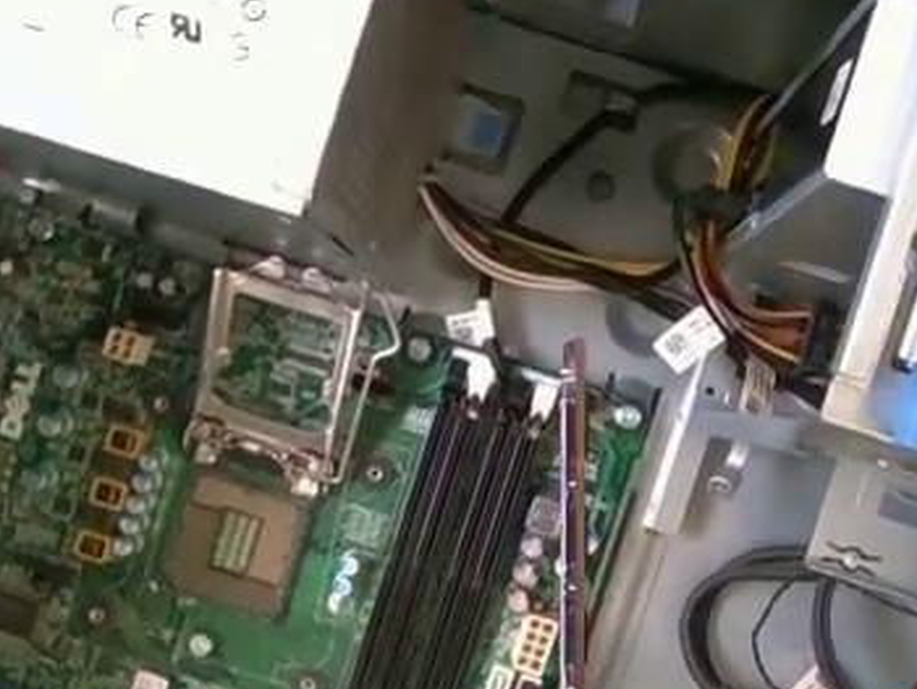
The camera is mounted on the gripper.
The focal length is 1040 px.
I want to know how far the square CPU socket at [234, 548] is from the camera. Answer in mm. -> 345 mm.
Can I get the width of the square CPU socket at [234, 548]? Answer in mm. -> 41 mm.
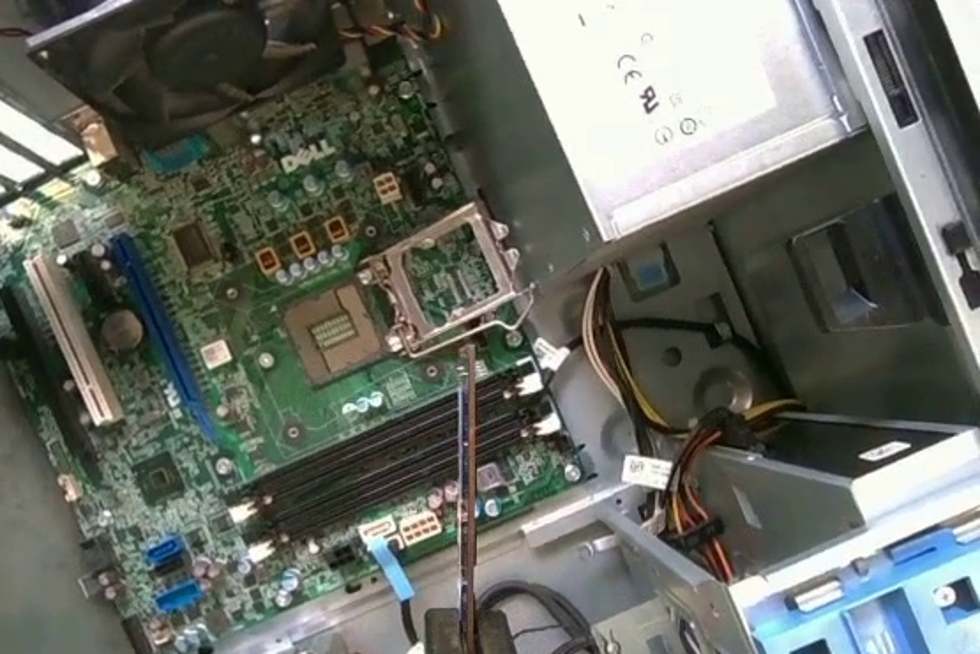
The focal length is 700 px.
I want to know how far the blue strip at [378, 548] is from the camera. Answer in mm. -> 329 mm.
